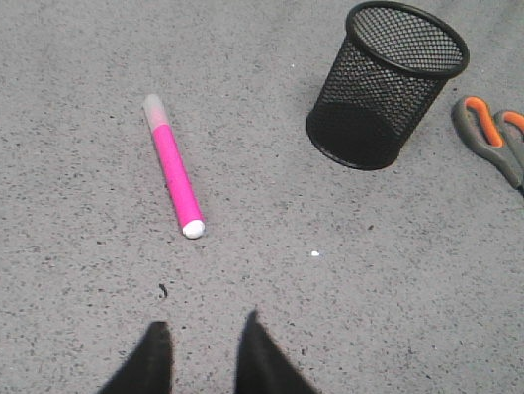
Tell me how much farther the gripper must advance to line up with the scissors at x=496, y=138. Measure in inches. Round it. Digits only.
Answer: 13
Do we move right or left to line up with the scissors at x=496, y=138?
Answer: right
